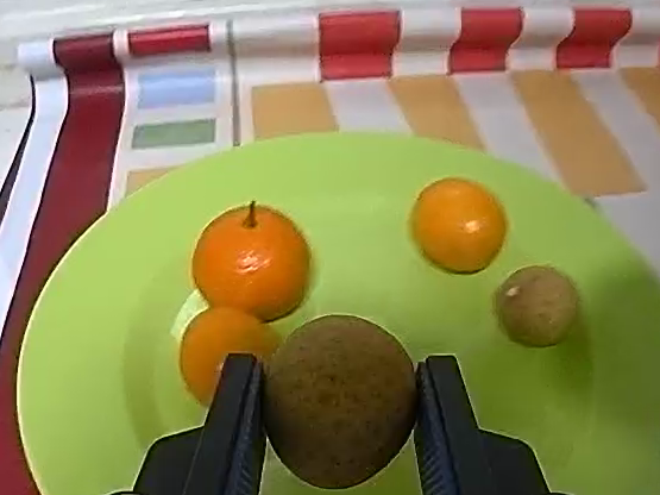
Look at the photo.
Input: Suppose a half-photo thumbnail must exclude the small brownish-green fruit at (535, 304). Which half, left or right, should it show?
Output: Left.
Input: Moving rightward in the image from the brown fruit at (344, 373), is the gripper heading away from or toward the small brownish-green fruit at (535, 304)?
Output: Toward.
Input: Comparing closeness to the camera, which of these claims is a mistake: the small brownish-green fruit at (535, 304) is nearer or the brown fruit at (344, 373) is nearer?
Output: The small brownish-green fruit is nearer.
